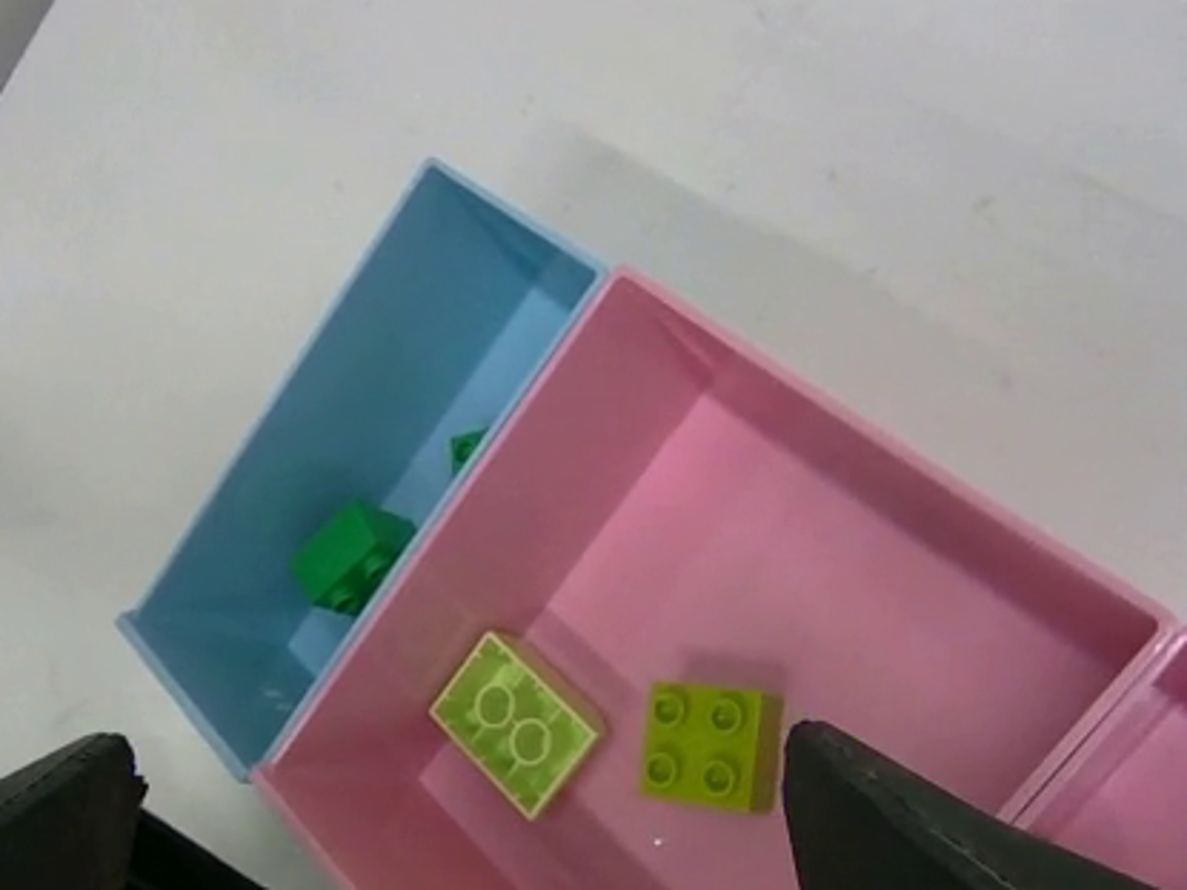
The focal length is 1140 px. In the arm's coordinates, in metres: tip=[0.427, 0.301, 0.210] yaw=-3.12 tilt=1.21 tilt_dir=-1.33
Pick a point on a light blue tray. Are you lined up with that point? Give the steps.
Light blue tray: at (353, 384)
Spot straight below the gripper: (809, 836)
Error right in the picture ≈ -0.115 m
Error up in the picture ≈ 0.138 m
Picture right, in the arm's axes = (cos(yaw), sin(yaw)) = (cos(-3.12), sin(-3.12)) = (-1.000, -0.022)
Picture up, in the arm's axes = (-sin(yaw), cos(yaw)) = (0.022, -1.000)
Move = error right * picture right + error up * picture up = -0.115 * (-1.000, -0.022) + 0.138 * (0.022, -1.000) = (0.118, -0.135) m
Goal = tip + move = (0.427, 0.301) + (0.118, -0.135) = (0.545, 0.166) m
Distance to move = sqrt(0.118^2 + (-0.135)^2) = 0.179 m
Lined up (within 0.02 m)? 0.179 >= 0.02, so no
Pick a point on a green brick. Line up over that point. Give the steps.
Green brick: at (341, 550)
Spot straight below the gripper: (809, 836)
Error right in the picture ≈ -0.130 m
Error up in the picture ≈ 0.091 m
Picture right, in the arm's axes = (cos(yaw), sin(yaw)) = (cos(-3.12), sin(-3.12)) = (-1.000, -0.022)
Picture up, in the arm's axes = (-sin(yaw), cos(yaw)) = (0.022, -1.000)
Move = error right * picture right + error up * picture up = -0.130 * (-1.000, -0.022) + 0.091 * (0.022, -1.000) = (0.132, -0.088) m
Goal = tip + move = (0.427, 0.301) + (0.132, -0.088) = (0.559, 0.213) m
Distance to move = sqrt(0.132^2 + (-0.088)^2) = 0.159 m
Lined up already (within 0.02 m)? 0.159 >= 0.02, so no
